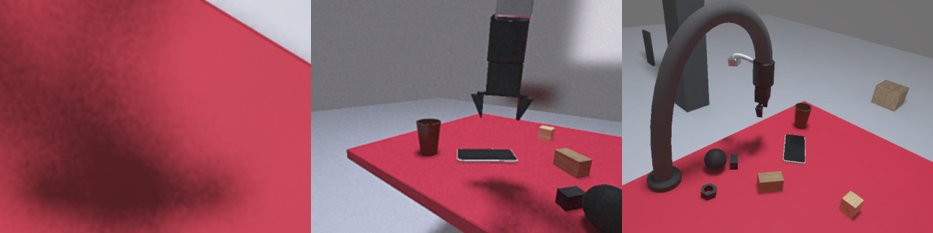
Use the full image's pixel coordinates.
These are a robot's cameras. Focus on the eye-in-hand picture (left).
how far pixel (x=275, y=139) from pixel (x=18, y=153)
Give it in cm. No need to be exact. Tell me briefly. Around 14 cm.
Next, the distance between pixel (x=172, y=138) and pixel (x=53, y=189). Give it in cm. No need to be exact. Tell me briefly. Somewhere around 7 cm.
is pixel (x=18, y=153) closer than 50 cm to the camera
Reply YES or NO. YES
From the camera, how far is pixel (x=53, y=189) (cm)? No need to be exact. Tell me briefly. Approximately 29 cm.
Camera-to-pixel (x=172, y=138) range (cm)? No need to be exact. Tell me briefly. The camera is 28 cm from pixel (x=172, y=138).
